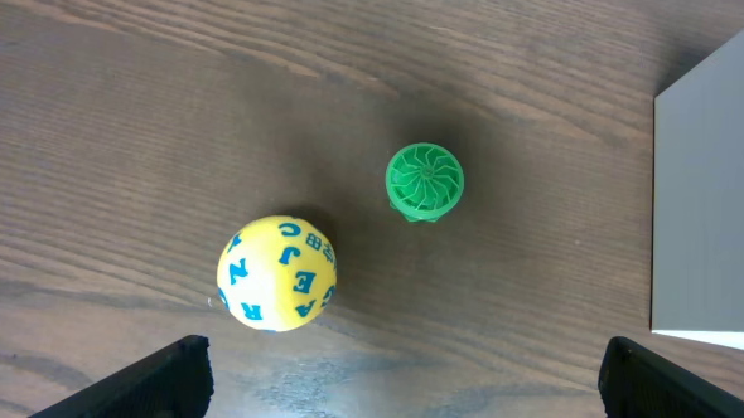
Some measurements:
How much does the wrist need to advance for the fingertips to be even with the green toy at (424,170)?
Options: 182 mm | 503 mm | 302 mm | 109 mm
182 mm
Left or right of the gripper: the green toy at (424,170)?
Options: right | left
right
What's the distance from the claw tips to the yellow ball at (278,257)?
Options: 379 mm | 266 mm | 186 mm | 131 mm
131 mm
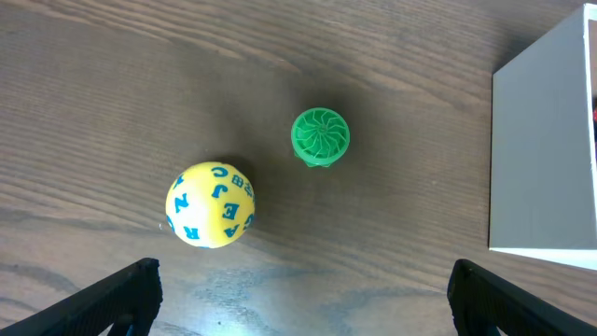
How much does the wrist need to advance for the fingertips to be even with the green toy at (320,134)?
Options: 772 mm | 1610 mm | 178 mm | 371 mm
178 mm
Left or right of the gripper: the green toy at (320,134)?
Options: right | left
right
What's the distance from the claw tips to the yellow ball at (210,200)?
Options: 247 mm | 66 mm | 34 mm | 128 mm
128 mm
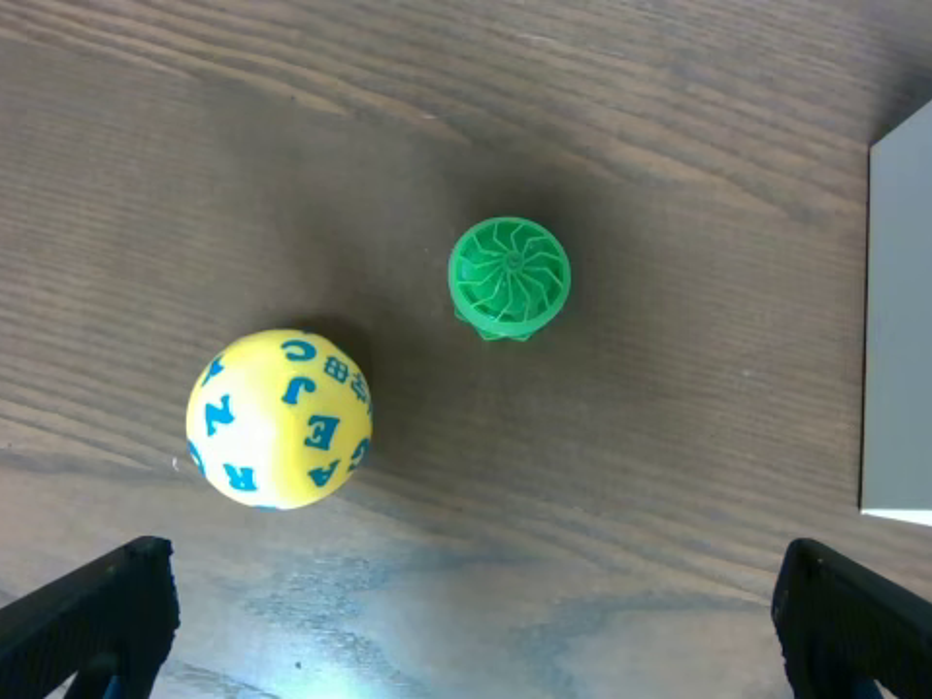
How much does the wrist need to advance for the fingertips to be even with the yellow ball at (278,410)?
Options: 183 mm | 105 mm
105 mm
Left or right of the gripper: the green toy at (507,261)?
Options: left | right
right
